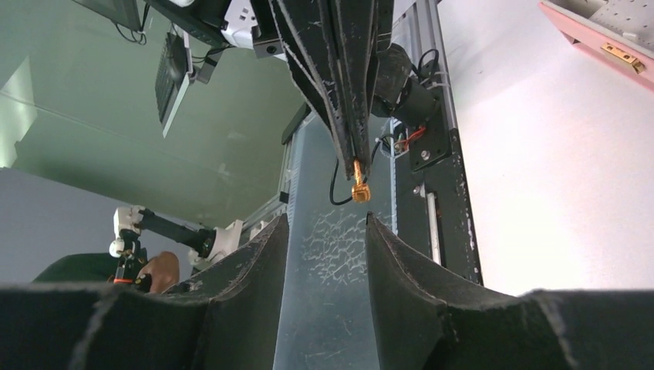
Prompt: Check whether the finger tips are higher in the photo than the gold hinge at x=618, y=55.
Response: No.

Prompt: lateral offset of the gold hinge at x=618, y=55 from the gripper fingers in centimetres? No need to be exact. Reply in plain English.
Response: Roughly 23 cm right for the gold hinge at x=618, y=55.

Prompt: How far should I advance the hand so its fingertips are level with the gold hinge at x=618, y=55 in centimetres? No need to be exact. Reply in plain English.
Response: That'd be 16 cm.

